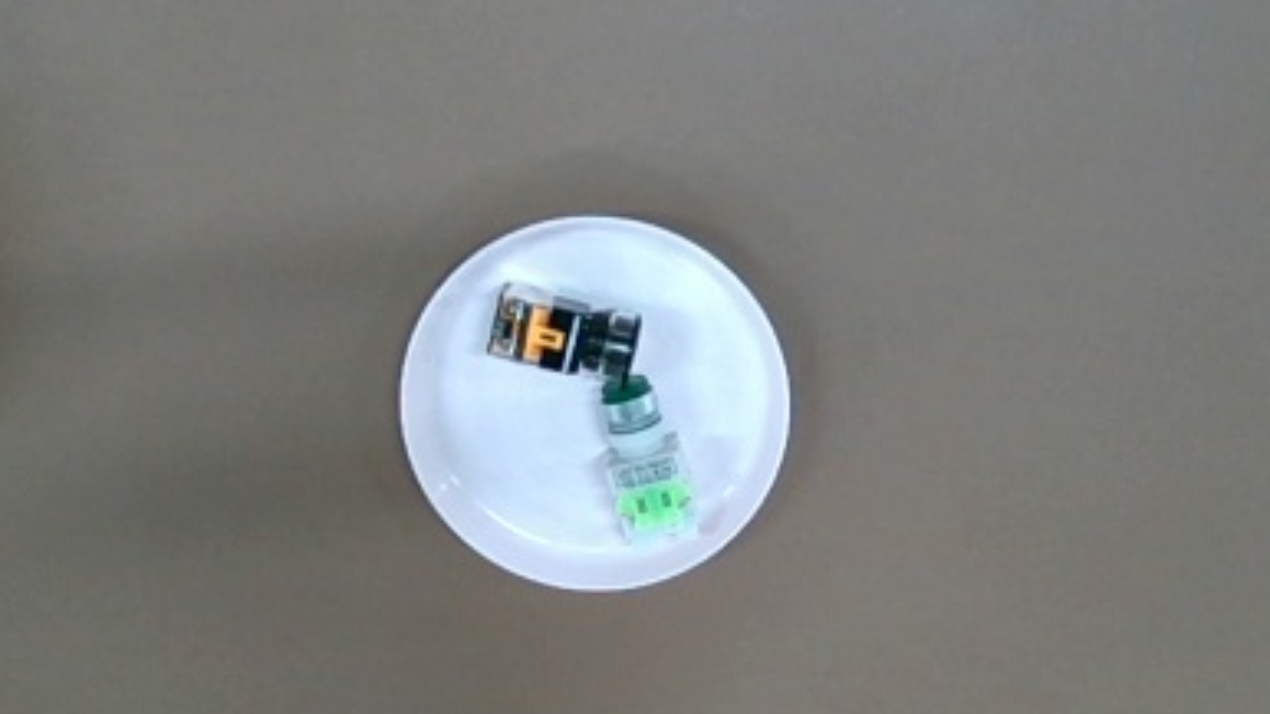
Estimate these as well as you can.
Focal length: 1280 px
For a two-finger grasp, how wide is the plate seen at (x=505, y=435)? Roughly is fine. Tell me briefly. -> 183 mm wide.
The plate seen at (x=505, y=435) is how far from the camera? Roughly is fine. Tell me briefly. -> Maybe 619 mm.
